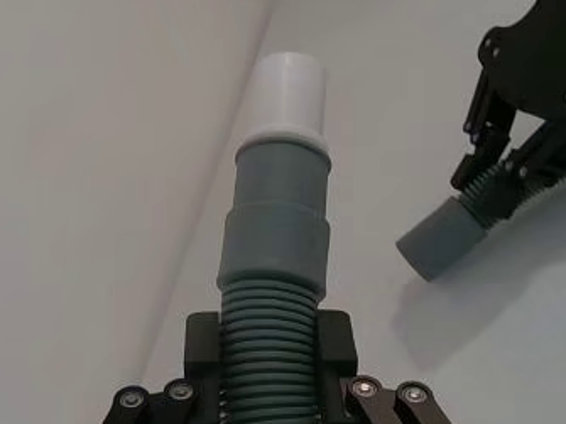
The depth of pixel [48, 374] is 17.9 in.
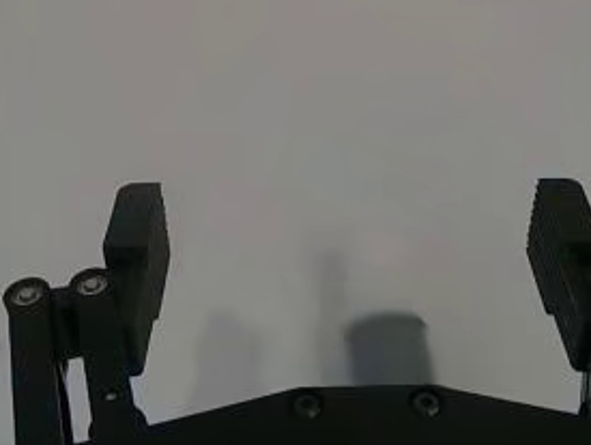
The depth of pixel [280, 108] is 12.1 in.
